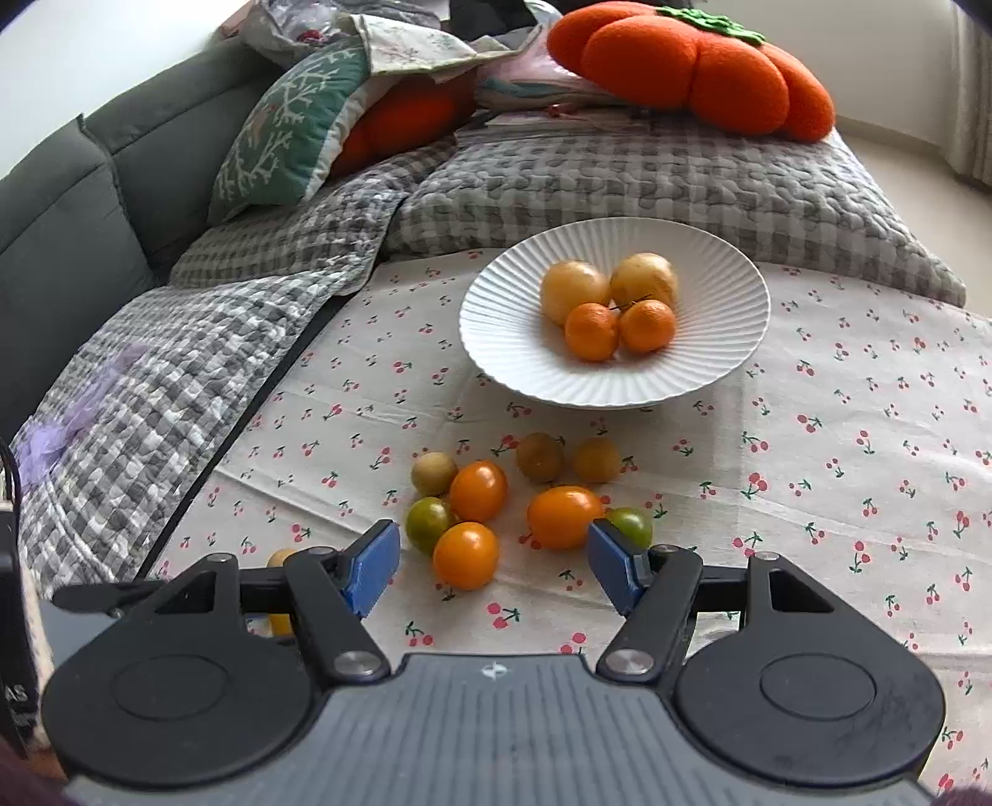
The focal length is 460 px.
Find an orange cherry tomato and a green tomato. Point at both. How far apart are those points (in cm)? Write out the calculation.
Orange cherry tomato: at (477, 493), depth ≈ 24.6 cm
Green tomato: at (428, 519), depth ≈ 24.3 cm
Difference across the image ≈ 2.9 cm
Depth difference = 24.6 − 24.3 = 0.3 cm
Straight-line distance = √(difference across the image² + depth difference²) = √(2.9² + 0.3²) = 2.9 cm
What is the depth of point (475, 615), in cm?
22.4
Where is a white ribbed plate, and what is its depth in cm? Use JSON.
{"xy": [511, 342], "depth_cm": 30.7}
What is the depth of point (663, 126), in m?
0.42
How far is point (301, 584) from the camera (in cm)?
7.9
